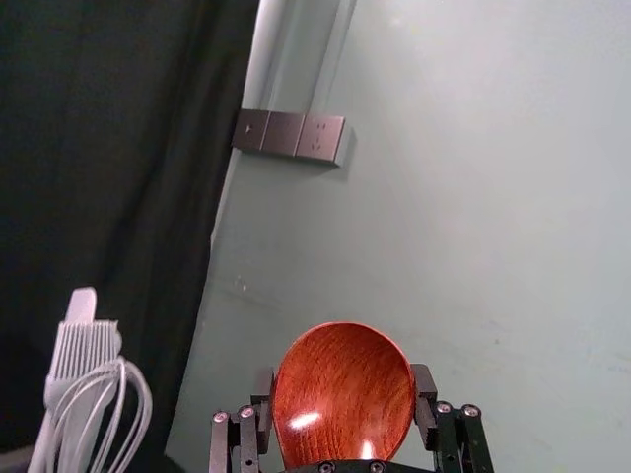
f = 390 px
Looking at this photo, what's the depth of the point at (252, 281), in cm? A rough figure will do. about 83 cm
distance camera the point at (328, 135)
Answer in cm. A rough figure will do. about 73 cm
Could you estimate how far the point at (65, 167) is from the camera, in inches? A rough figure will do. about 27 in
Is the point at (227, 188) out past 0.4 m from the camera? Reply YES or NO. YES
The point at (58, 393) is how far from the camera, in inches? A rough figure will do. about 8 in
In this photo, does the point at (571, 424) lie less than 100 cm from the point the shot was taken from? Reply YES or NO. YES
